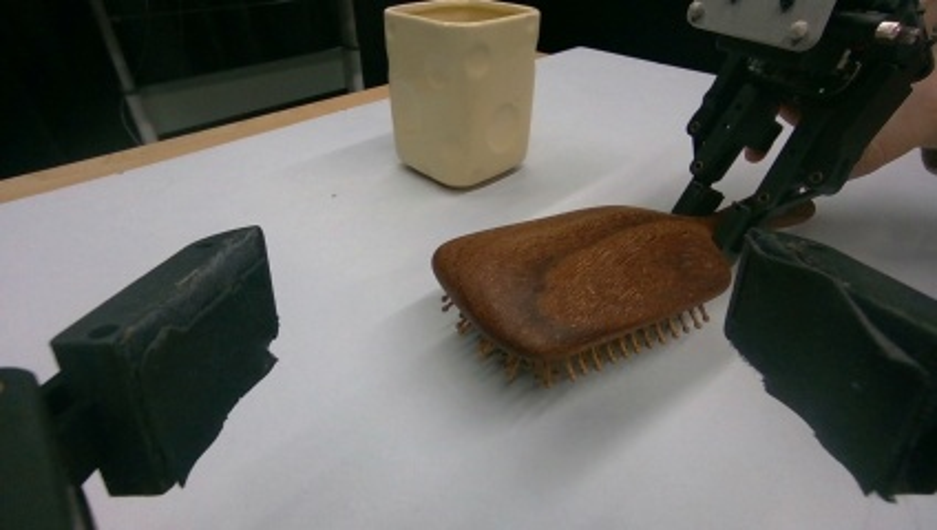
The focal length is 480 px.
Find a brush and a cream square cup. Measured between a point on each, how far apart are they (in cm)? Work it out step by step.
Brush: at (580, 285), depth ≈ 19.6 cm
Cream square cup: at (460, 40), depth ≈ 27.3 cm
Offset across the image ≈ 14.5 cm
Depth offset = 27.3 − 19.6 = 7.7 cm
Straight-line distance = √(offset across the image² + depth offset²) = √(14.5² + 7.7²) = 16.4 cm
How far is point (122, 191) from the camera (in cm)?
33.8
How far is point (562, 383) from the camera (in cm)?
20.5
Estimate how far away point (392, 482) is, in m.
0.17
